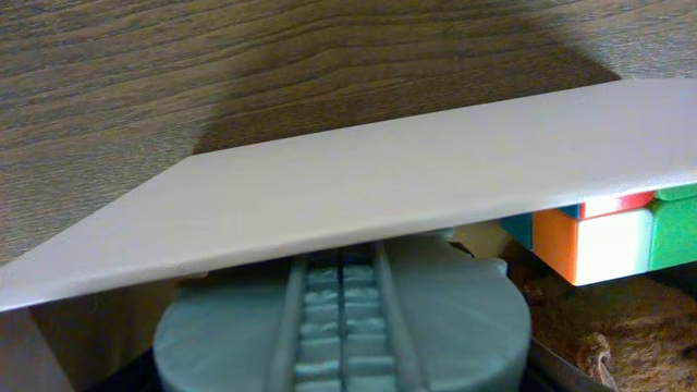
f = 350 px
pixel (52, 179) distance from lens (inches):
5.8
range to pixel (433, 125) (inches):
4.7
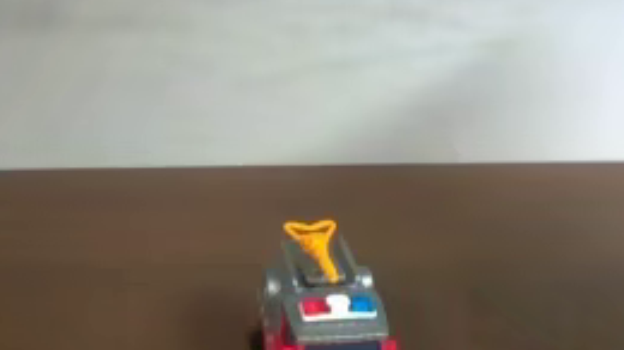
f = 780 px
pixel (104, 99) distance from lens (inches):
23.8
range to pixel (306, 58) (inches):
23.8
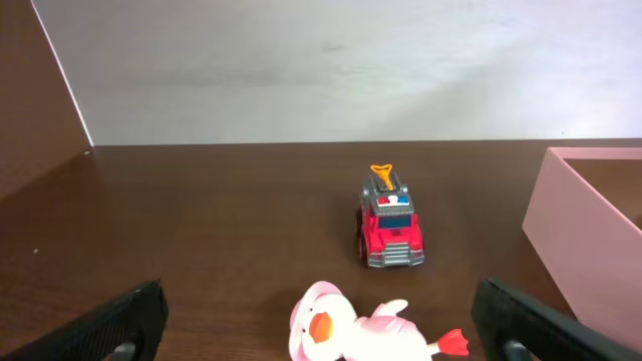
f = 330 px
pixel (533, 77) distance from lens (inches):
21.3
range to pixel (154, 74) (inches):
23.7
